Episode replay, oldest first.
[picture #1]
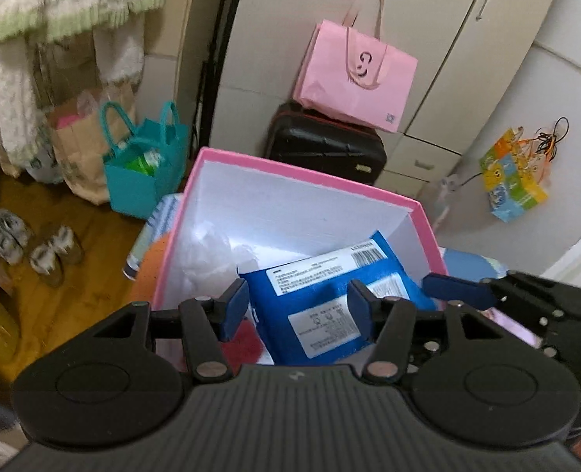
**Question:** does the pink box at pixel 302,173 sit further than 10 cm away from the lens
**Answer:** yes

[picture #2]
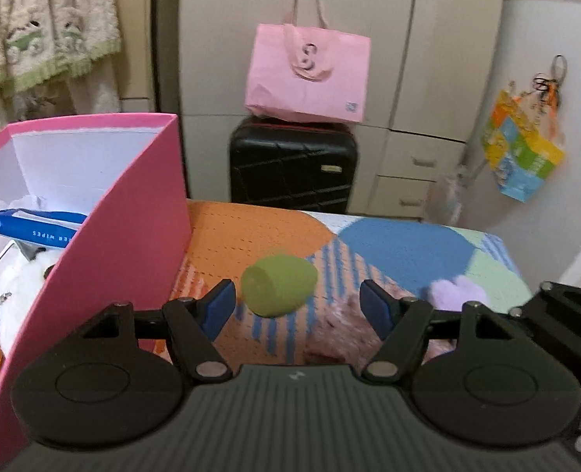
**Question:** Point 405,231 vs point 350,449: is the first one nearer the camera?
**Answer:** no

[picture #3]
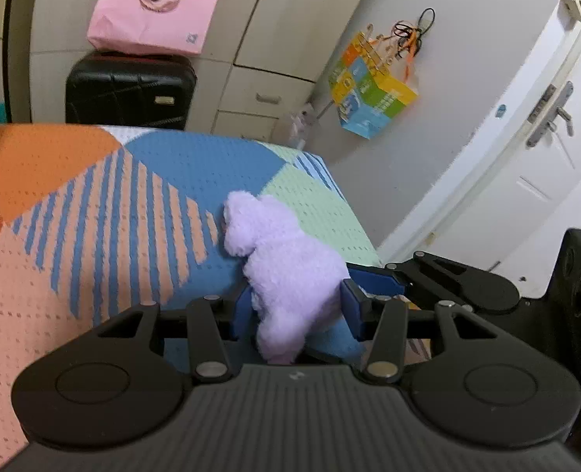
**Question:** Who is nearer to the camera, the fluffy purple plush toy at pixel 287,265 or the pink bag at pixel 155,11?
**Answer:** the fluffy purple plush toy

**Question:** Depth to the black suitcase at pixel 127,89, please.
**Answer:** 55.4 cm

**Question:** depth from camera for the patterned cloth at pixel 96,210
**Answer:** 16.5 cm

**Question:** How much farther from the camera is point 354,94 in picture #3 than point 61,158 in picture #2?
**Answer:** 48.9 cm

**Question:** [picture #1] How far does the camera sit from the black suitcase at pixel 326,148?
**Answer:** 78.4 cm

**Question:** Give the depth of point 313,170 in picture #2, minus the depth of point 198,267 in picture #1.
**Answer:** 51.5 cm

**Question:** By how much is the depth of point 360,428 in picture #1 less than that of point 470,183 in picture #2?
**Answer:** 88.8 cm

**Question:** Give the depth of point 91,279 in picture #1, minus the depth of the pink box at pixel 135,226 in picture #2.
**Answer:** 68.8 cm

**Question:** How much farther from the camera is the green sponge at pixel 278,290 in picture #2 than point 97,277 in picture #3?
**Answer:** 4.0 cm

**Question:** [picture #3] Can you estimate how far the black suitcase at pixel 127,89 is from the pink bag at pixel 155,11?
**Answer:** 21.4 cm

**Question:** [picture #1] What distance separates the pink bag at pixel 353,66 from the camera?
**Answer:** 70.2 cm

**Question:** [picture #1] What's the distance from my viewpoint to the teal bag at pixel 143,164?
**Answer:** 81.0 cm

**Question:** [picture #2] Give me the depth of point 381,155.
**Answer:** 96.6 cm

